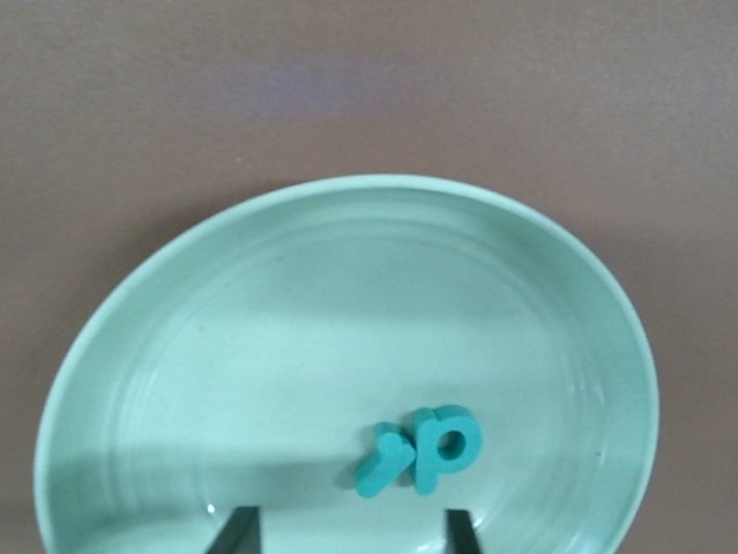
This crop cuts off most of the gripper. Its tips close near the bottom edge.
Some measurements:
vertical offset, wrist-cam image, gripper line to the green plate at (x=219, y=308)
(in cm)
Up: 7 cm

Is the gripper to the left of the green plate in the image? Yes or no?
No

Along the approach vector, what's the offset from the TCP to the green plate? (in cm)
1 cm

